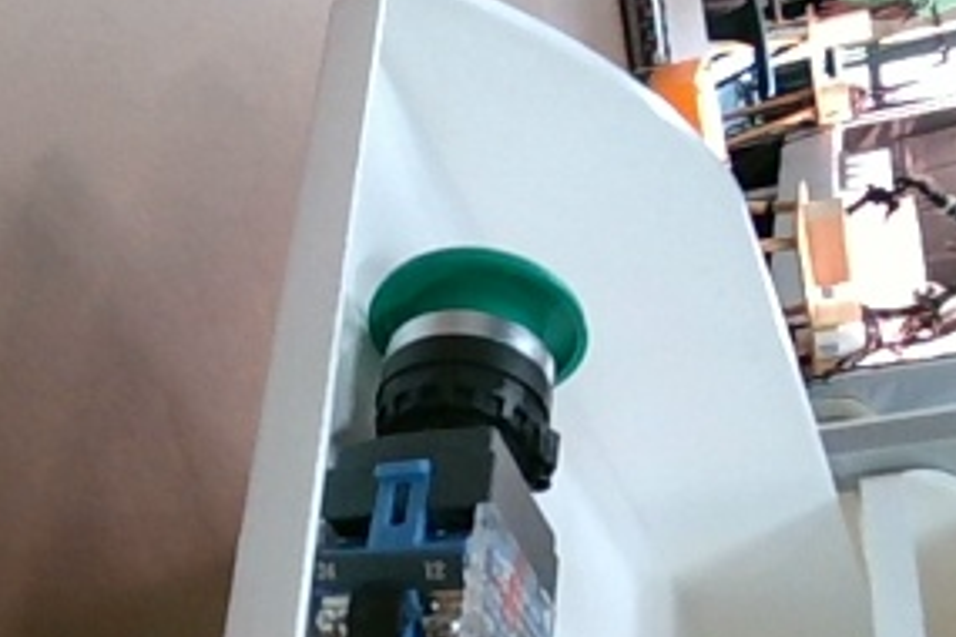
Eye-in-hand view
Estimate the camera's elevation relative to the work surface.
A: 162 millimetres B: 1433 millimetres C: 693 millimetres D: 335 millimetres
A
